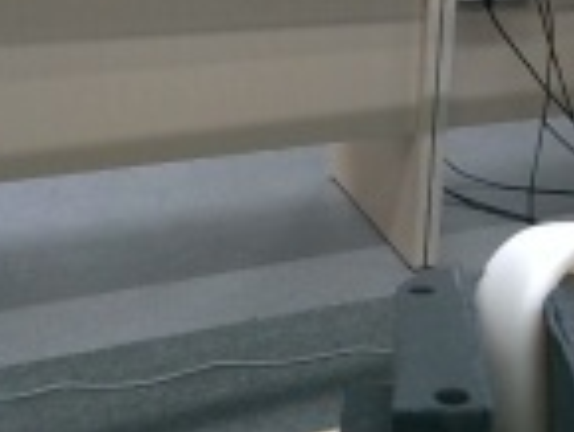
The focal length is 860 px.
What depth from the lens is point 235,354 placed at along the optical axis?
1588 millimetres

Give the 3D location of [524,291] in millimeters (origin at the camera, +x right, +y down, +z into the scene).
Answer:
(28, 9, 99)

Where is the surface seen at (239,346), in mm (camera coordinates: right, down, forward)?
(-83, 243, 1613)

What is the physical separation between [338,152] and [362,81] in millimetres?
567

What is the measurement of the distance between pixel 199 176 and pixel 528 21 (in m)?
0.981

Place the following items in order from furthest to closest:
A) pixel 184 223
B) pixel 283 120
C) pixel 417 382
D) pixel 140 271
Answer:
1. pixel 184 223
2. pixel 140 271
3. pixel 283 120
4. pixel 417 382

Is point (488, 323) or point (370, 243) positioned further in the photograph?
point (370, 243)

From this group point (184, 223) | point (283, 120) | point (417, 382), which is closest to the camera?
point (417, 382)

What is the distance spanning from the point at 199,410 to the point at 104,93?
21.40 inches

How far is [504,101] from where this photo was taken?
1.705 m

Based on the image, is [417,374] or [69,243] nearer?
[417,374]

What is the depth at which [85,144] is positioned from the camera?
152.1cm

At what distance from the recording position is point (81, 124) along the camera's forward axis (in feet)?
4.922

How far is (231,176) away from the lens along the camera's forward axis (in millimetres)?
2276

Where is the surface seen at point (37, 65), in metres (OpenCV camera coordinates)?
(-0.379, -0.231, 1.440)

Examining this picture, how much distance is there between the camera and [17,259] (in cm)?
192.4

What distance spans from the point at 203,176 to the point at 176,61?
2.640 ft

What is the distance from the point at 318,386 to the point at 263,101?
51.3 cm

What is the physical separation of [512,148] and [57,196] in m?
1.106

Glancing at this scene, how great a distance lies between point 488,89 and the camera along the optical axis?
168.1 cm

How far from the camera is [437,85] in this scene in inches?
64.33

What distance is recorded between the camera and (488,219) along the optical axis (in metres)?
1.975

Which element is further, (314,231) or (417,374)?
(314,231)
